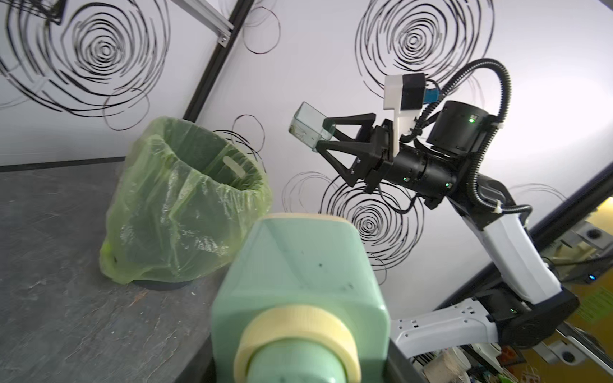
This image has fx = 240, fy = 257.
The surface at (x=408, y=106) and the surface at (x=400, y=322): distance? In centimetres, please. Leave out the unit. -> 40.9
Would the surface at (x=400, y=322) be more than 30 cm from the camera in this shot? True or false? -> True
In this image, which is closer: the surface at (x=87, y=155) or the surface at (x=355, y=163)? -> surface at (x=355, y=163)
Give me the range from the camera to the surface at (x=166, y=125). In centimetres, please. Leave out the unit. -> 39.7
How far is the surface at (x=553, y=283) from where the picture was taken? In centimetres, please. Leave out the unit. -> 41.4
